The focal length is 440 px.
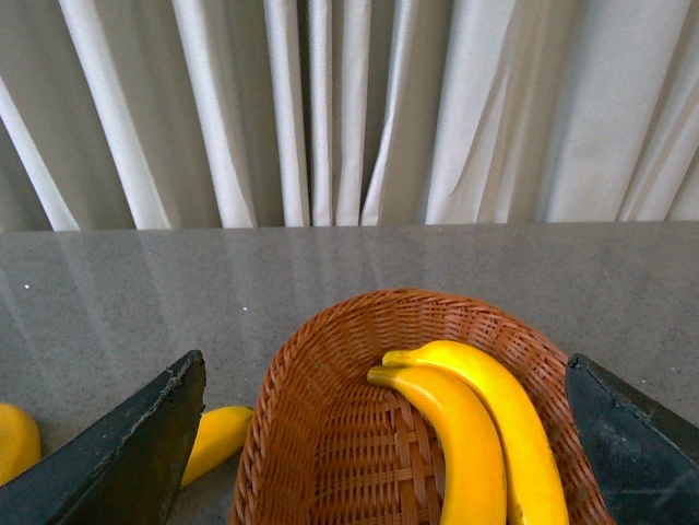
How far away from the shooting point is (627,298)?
52.0 cm

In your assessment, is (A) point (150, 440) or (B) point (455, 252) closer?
(A) point (150, 440)

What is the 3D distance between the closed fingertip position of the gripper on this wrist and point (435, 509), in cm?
24.5

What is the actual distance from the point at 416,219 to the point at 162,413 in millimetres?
642

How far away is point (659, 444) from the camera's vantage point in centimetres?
7.2

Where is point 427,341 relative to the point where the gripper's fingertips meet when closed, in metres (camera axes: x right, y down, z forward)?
(0.066, 0.048, 0.314)

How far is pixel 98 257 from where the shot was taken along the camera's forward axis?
61.5 centimetres

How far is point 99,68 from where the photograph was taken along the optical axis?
53.9cm

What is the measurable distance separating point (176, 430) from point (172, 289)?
1.637 ft

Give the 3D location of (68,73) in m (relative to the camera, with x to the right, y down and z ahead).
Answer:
(-0.382, -0.263, 0.584)

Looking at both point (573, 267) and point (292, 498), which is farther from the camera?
point (573, 267)

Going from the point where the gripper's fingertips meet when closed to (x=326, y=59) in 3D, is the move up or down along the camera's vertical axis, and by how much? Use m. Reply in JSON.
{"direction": "up", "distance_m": 0.277}

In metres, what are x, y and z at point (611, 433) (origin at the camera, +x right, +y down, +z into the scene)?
(0.051, 0.032, 0.083)

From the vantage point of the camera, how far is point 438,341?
0.39 meters

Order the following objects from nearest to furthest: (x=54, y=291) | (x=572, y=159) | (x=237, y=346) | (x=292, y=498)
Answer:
(x=292, y=498) < (x=237, y=346) < (x=54, y=291) < (x=572, y=159)

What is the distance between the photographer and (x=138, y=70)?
0.57 m

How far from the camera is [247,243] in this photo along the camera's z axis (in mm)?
645

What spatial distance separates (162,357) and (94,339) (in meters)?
0.09

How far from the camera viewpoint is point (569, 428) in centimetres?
31.4

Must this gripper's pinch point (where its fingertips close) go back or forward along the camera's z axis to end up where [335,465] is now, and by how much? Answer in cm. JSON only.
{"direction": "forward", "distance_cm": 22.4}

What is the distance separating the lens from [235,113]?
594mm

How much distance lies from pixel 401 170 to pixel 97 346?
45.0 cm

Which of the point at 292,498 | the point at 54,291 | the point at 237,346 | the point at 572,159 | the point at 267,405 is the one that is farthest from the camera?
the point at 572,159

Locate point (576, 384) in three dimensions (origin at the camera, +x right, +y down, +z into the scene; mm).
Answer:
(50, 26, 95)

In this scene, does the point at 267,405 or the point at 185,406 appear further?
the point at 267,405

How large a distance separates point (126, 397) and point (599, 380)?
1.364ft

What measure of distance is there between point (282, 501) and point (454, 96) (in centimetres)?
49.7
